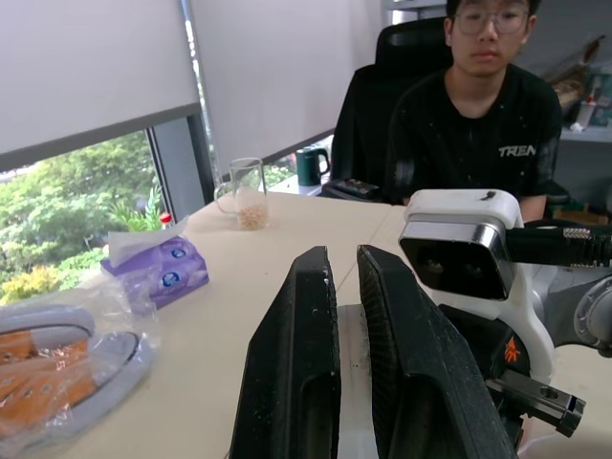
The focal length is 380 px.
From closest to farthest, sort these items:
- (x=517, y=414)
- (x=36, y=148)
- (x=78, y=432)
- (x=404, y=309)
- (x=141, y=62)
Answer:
(x=404, y=309) < (x=517, y=414) < (x=78, y=432) < (x=36, y=148) < (x=141, y=62)

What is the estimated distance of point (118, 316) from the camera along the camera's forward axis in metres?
0.422

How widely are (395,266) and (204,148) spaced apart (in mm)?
1093

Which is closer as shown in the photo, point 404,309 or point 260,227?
point 404,309

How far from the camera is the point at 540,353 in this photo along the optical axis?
17.3 centimetres

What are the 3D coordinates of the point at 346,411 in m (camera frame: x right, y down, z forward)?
(0.008, 0.038, 0.079)

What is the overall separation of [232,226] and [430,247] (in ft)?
1.949

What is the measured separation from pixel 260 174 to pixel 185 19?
1.692 ft

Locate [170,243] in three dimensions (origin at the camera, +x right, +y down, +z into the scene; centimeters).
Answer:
(-18.8, 1.5, 52.5)

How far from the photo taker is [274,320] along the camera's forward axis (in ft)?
0.234

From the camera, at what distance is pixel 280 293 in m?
0.079

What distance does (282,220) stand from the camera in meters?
0.733

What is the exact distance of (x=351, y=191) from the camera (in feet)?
3.636

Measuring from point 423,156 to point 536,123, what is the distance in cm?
27.4

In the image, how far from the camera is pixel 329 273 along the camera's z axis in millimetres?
81

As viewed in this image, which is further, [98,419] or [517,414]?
[98,419]

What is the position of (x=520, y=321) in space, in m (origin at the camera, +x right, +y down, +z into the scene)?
(0.099, 0.041, 0.172)

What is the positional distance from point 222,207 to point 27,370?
489 millimetres

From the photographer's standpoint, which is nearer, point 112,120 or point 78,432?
point 78,432

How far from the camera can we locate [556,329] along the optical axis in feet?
0.715

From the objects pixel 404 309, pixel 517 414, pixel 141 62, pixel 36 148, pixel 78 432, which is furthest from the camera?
pixel 141 62

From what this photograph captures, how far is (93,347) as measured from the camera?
38.3 cm

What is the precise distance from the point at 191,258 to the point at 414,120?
685mm
